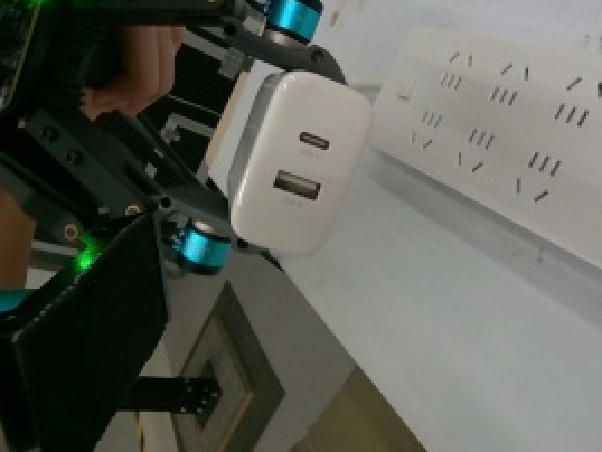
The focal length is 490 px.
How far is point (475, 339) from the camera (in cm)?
25.9
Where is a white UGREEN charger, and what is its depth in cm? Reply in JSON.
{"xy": [303, 144], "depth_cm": 12.9}
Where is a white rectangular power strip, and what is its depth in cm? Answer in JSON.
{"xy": [576, 137], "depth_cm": 21.7}
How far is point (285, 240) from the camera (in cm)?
13.3
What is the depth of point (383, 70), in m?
0.39
